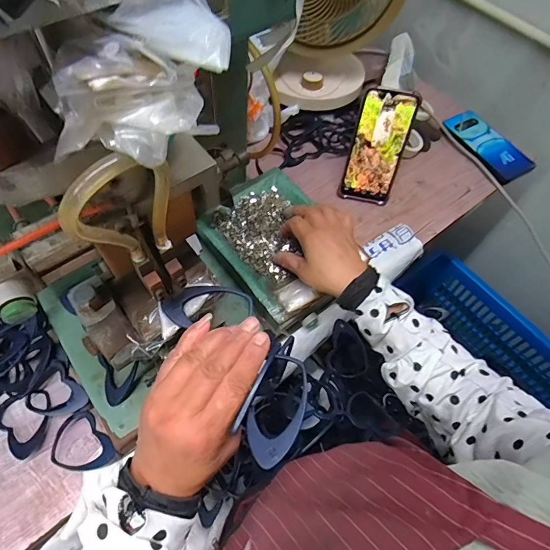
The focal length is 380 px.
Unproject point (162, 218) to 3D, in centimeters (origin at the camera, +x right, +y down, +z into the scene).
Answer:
(-7.2, -3.7, 23.8)

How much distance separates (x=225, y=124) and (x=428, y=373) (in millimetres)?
344

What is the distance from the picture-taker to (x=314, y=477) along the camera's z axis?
350 millimetres

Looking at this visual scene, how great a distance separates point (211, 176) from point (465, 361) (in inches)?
12.37

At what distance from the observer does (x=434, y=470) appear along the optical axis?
0.938 feet

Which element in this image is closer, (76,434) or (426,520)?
(426,520)

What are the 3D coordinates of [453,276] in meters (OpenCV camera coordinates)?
(0.455, 0.002, 0.998)

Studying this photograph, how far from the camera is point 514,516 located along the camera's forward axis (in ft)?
0.77

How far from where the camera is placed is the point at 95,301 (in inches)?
11.74

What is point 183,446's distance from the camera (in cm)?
25.1

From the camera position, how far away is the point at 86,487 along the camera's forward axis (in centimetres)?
39.6

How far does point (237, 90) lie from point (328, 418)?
1.310ft

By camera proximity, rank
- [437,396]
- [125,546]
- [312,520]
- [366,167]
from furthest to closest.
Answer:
[366,167] > [437,396] > [312,520] > [125,546]

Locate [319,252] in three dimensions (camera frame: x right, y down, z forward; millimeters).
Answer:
(50, -26, 427)

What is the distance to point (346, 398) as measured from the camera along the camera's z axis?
505mm

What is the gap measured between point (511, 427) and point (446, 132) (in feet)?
1.78

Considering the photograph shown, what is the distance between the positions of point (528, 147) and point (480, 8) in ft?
1.36

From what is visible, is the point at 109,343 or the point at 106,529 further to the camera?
the point at 109,343

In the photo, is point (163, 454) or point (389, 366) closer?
point (163, 454)

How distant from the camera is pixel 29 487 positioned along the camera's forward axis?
0.41 m

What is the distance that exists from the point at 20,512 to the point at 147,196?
387 mm

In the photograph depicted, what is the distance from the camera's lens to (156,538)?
263 millimetres

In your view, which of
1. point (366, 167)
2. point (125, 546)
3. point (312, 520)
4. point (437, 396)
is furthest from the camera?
point (366, 167)
